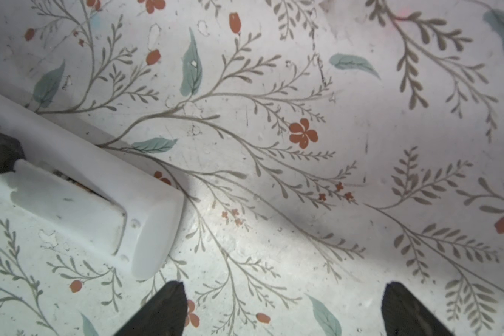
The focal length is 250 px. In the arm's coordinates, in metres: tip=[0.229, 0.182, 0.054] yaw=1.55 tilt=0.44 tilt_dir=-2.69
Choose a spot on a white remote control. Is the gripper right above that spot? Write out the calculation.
White remote control: at (145, 207)
Going straight down, the gripper lands at: (299, 246)
Offset right in the image ≈ -0.073 m
Offset up in the image ≈ 0.022 m
Image right, in the arm's axes = (cos(yaw), sin(yaw)) = (cos(1.55), sin(1.55)) = (0.021, 1.000)
Image up, in the arm's axes = (-sin(yaw), cos(yaw)) = (-1.000, 0.021)
Move = offset right × image right + offset up × image up = -0.073 × (0.021, 1.000) + 0.022 × (-1.000, 0.021) = (-0.024, -0.073) m
New position = tip + move = (0.229, 0.182) + (-0.024, -0.073) = (0.205, 0.109) m
Distance to move = √((-0.024)² + (-0.073)²) = 0.077 m
Lined up (within 0.02 m)? 0.077 ≥ 0.02, so no
